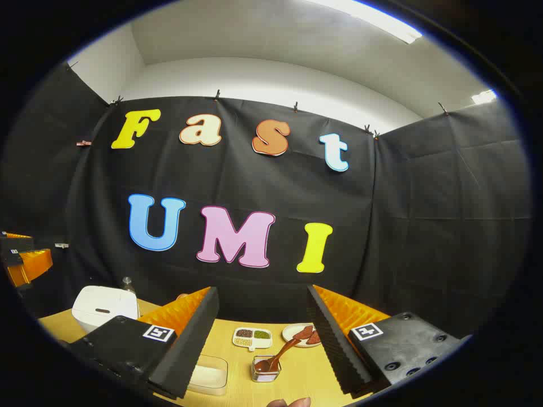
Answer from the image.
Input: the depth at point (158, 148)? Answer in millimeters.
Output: 821
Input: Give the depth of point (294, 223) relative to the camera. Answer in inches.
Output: 35.3
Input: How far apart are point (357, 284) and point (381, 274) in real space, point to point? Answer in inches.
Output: 6.9
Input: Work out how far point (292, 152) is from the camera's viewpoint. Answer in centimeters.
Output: 98.1
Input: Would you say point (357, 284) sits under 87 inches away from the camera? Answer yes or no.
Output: yes
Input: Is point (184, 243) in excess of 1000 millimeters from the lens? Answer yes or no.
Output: no
